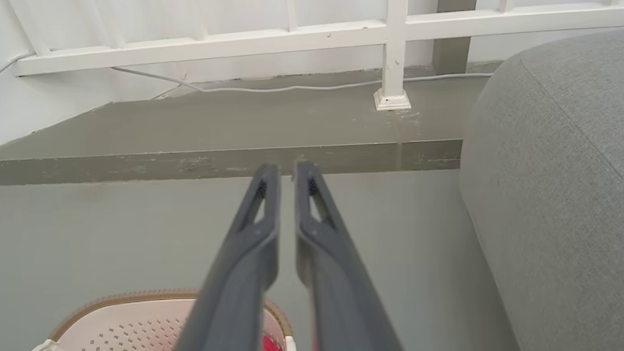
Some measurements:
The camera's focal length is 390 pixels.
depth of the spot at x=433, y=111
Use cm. About 83.1 centimetres from the camera.
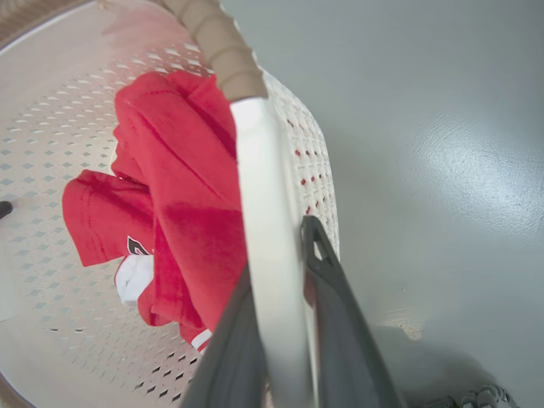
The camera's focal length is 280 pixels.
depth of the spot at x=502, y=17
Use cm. About 24.4 centimetres from the camera.
